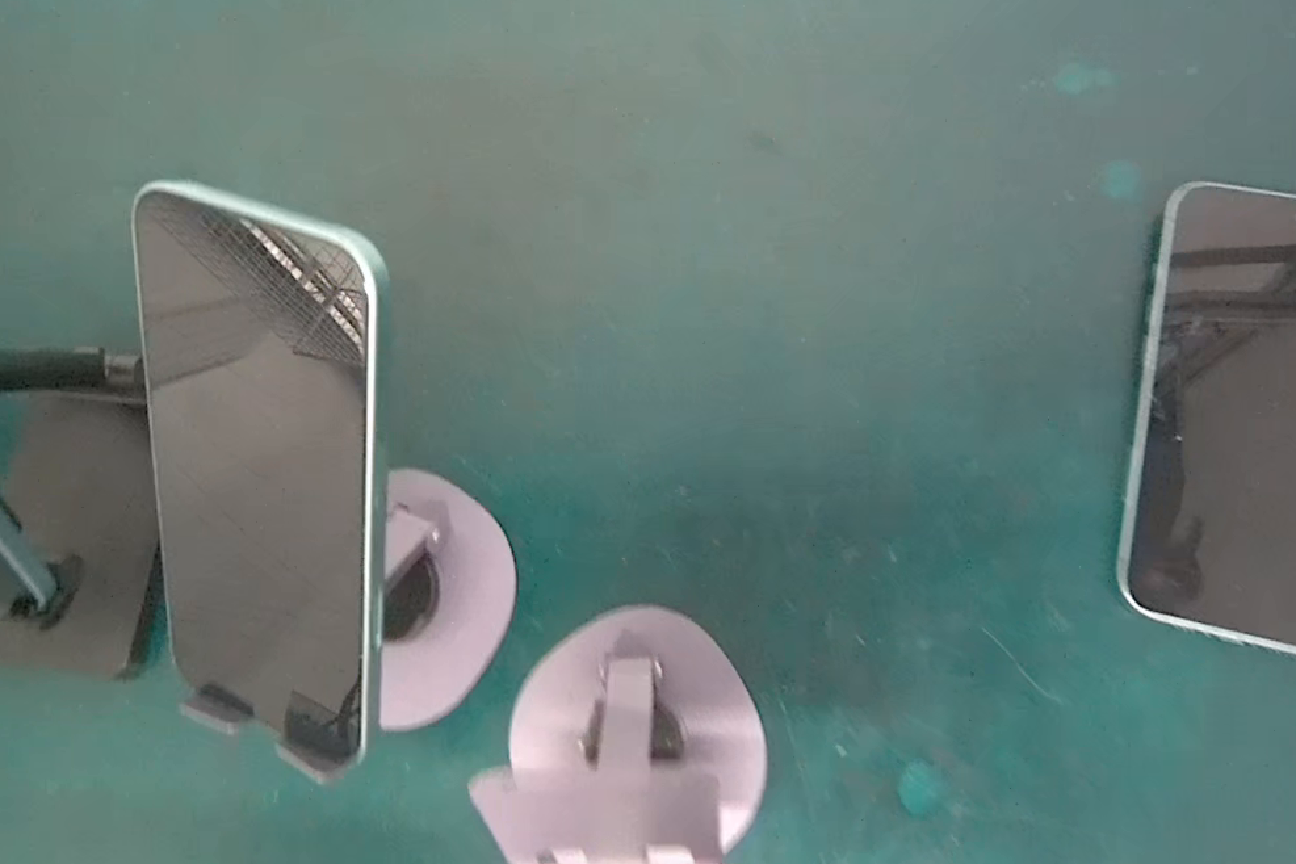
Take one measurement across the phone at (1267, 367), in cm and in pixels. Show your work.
Actual span: about 14.8 cm
Edge pixels: (1234, 638), (1289, 195)
Span in the image = sqrt((1289 - 1234)^2 + (638 - 195)^2) = 446 px
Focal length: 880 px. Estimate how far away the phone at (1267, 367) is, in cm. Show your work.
Depth = focal length * actual span / span in the image = 880 * 14.8 / 446 = 29.2 cm
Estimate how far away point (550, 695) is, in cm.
30.5
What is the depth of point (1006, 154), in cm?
33.7
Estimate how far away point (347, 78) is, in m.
0.381
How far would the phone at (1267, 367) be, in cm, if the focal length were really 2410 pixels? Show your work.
Depth = focal length * actual span / span in the image = 2410 * 14.8 / 446 = 80.0 cm
